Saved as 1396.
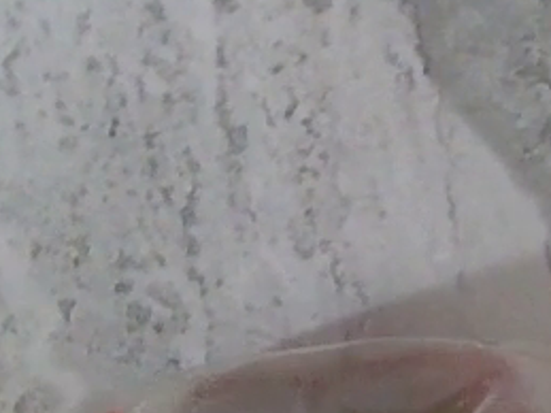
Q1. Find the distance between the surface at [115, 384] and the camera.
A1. In this image, the depth of the surface at [115, 384] is roughly 3.8 inches.

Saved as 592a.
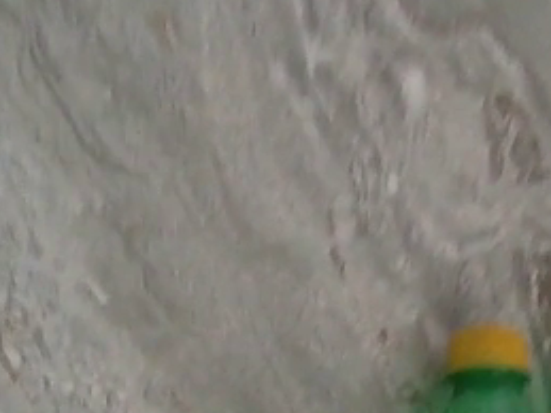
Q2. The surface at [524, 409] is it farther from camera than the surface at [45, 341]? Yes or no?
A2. Yes

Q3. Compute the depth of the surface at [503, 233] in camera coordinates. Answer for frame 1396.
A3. The camera sees the surface at [503, 233] at a depth of 4.1 inches.

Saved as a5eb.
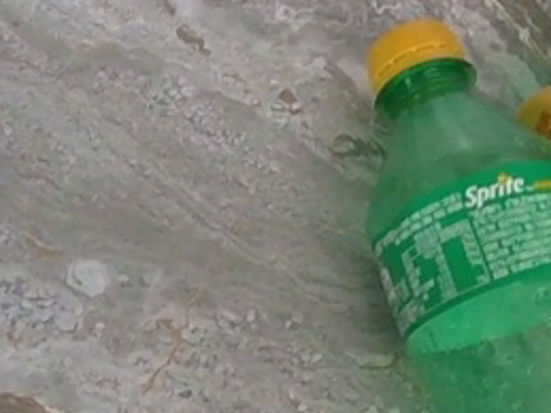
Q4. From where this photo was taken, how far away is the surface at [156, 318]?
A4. The photo places the surface at [156, 318] at a depth of 8.9 inches.

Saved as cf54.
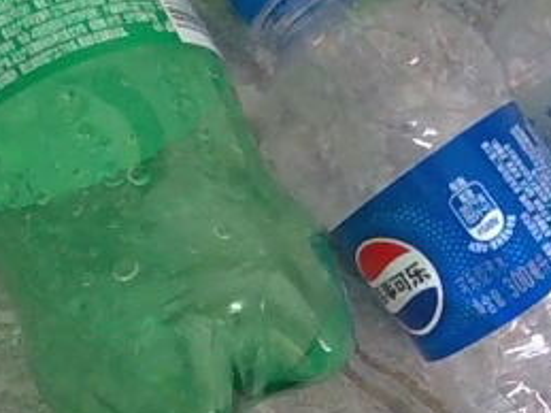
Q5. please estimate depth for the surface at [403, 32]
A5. The surface at [403, 32] has a depth from the camera of 7.8 inches.

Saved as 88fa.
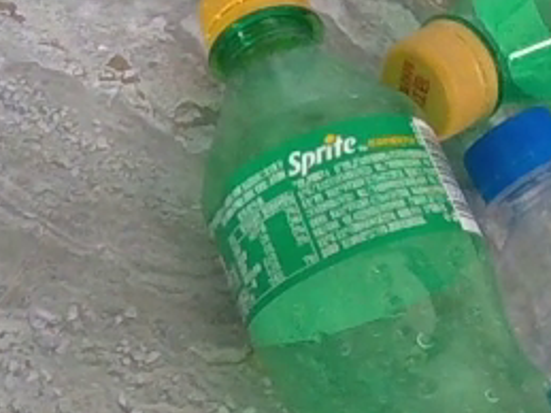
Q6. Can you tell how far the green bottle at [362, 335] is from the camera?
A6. The range from the camera to the green bottle at [362, 335] is 6.8 inches.

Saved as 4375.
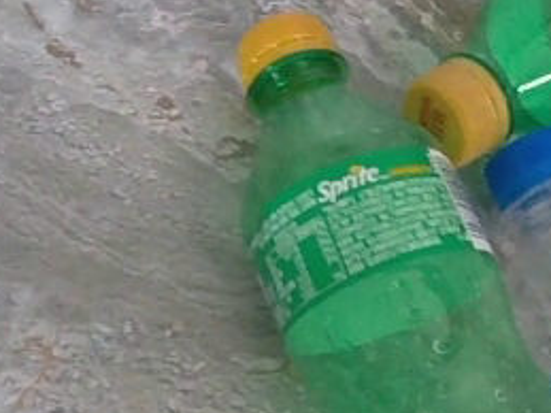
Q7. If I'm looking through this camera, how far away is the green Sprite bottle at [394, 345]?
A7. The distance from the camera to the green Sprite bottle at [394, 345] is 7.6 inches.

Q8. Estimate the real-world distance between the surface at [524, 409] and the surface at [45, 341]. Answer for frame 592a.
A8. Taking depth into account, the surface at [524, 409] and the surface at [45, 341] are 6.5 inches apart.

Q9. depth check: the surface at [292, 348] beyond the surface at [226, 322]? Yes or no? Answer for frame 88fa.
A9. No

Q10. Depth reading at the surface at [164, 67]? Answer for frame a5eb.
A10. Along the camera's viewing axis, the surface at [164, 67] is 10.1 inches out.

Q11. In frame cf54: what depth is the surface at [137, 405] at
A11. Relative to the camera, the surface at [137, 405] sits at a depth of 5.8 inches.

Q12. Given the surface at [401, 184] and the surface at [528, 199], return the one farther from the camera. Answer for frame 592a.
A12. Of the surface at [401, 184] and the surface at [528, 199], the one with the larger depth is the surface at [528, 199].

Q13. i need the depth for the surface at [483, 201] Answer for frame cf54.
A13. Measured from the camera, the surface at [483, 201] is 7.2 inches away.

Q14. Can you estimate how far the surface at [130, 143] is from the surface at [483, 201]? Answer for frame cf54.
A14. From the surface at [483, 201] to the surface at [130, 143] it is 3.1 inches.

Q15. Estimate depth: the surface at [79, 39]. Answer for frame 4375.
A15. Relative to the camera, the surface at [79, 39] sits at a depth of 10.5 inches.

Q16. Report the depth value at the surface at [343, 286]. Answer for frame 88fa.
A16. The range from the camera to the surface at [343, 286] is 6.9 inches.

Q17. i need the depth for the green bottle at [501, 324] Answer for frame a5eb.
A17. The green bottle at [501, 324] appears at a camera distance of 7.9 inches.

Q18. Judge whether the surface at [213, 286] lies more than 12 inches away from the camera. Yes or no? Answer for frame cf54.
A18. No

